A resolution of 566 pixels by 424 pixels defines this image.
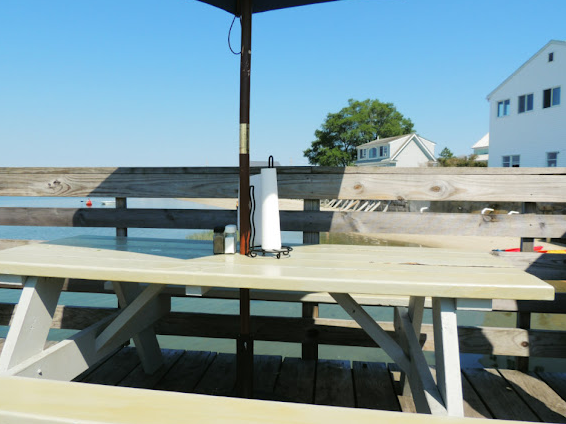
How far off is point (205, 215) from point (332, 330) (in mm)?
1096

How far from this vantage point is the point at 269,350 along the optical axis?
4420 mm

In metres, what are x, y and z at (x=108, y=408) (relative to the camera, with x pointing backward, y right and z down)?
(-1.16, -0.46, 0.51)

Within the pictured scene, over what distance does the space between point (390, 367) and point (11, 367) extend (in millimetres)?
2141

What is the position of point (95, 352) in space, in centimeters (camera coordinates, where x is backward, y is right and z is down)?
(-201, -85, 64)

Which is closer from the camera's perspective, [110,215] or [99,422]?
[99,422]

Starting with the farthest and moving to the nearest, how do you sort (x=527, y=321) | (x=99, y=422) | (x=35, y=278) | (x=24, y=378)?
(x=527, y=321) → (x=35, y=278) → (x=24, y=378) → (x=99, y=422)

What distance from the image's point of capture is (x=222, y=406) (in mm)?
1182

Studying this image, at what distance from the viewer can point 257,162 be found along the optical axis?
234 ft

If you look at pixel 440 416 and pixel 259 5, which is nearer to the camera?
pixel 440 416

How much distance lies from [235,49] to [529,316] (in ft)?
7.92

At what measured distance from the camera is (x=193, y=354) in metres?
3.07

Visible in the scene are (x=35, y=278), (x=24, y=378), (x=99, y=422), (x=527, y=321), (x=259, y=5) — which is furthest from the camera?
(x=527, y=321)

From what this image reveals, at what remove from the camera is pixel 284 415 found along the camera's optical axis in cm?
114

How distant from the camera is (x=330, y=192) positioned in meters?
2.84

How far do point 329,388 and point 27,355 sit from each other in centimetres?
157

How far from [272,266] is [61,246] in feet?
3.79

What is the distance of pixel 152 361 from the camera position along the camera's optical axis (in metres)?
2.71

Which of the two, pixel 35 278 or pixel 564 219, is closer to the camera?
pixel 35 278

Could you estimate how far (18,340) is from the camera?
1.67 m

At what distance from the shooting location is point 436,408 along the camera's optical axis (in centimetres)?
148

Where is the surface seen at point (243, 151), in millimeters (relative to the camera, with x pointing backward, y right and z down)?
(-1995, -175, -267)

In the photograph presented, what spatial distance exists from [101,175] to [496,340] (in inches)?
108
